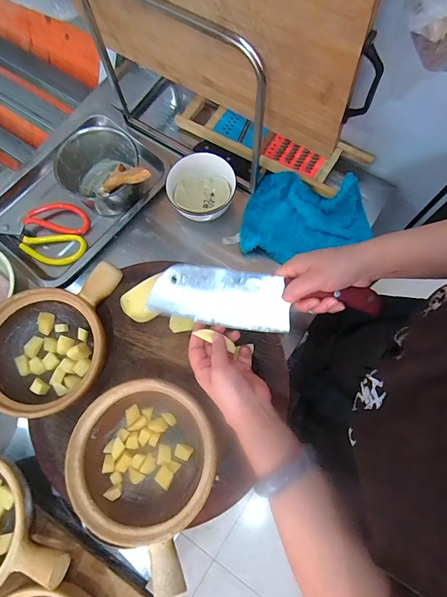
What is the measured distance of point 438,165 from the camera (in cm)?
55.8

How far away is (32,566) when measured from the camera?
15.50 inches

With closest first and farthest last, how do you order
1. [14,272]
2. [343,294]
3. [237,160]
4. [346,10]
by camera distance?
[346,10] → [343,294] → [14,272] → [237,160]

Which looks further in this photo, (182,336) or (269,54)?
(182,336)

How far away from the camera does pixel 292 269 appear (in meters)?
0.42

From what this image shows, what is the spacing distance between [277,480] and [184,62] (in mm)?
546

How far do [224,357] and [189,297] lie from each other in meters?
0.09

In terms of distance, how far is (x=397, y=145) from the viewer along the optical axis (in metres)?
0.56

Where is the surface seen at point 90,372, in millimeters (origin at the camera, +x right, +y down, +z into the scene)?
(-179, 99, 467)

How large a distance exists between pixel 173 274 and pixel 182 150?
1.069 ft

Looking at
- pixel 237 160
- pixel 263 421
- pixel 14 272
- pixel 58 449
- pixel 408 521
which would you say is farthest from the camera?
pixel 237 160

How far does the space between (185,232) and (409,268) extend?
0.42 m

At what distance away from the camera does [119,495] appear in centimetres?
43.5

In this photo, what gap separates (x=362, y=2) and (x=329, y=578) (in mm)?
469

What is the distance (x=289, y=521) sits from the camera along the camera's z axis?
33.3cm

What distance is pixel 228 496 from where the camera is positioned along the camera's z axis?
0.46 metres

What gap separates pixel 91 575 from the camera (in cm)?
44.3

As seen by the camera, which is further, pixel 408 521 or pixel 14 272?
pixel 14 272

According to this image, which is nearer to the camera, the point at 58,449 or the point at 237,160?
the point at 58,449

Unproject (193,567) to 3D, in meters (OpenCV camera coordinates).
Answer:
(-0.098, 0.885, 1.147)

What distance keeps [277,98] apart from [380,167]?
26.1cm

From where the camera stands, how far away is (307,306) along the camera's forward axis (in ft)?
1.37

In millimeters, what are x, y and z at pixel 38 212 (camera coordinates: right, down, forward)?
(-320, -148, 601)
